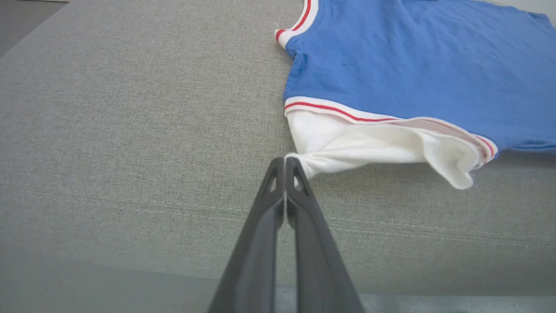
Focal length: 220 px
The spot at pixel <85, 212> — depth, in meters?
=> 0.157 m.
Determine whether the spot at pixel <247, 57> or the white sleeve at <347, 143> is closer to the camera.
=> The white sleeve at <347, 143>.
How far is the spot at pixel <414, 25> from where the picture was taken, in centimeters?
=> 26.0 cm.
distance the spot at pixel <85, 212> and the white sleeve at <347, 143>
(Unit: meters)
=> 0.204 m.
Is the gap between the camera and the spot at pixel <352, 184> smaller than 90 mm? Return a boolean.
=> False
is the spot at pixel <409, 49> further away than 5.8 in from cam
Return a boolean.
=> True
